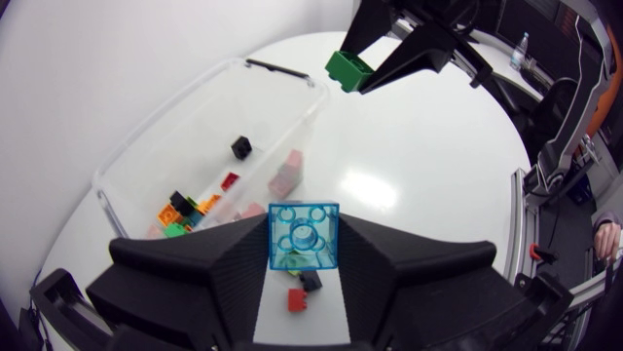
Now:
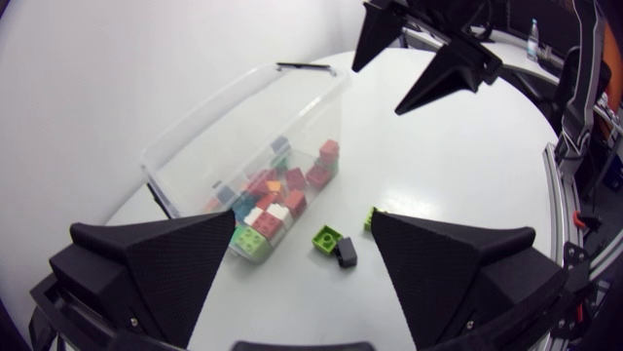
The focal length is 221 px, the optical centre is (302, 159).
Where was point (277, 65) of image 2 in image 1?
[247, 62]
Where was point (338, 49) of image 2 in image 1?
[313, 28]
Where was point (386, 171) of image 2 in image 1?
[352, 184]
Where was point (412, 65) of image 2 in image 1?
hidden
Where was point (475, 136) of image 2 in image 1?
[446, 151]
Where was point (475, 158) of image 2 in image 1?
[443, 177]
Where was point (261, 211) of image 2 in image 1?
hidden
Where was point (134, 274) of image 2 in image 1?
on the gripper
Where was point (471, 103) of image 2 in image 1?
[447, 113]
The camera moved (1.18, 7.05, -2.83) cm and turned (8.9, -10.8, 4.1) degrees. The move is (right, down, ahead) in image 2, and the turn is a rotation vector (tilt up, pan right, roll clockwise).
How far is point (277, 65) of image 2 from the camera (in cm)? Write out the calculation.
In image 1: (247, 62)
Lens distortion: too large to triangulate
Depth by eye ~ 35.7 cm
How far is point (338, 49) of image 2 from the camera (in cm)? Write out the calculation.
In image 1: (313, 28)
Lens distortion: too large to triangulate
Depth by eye ~ 103.7 cm
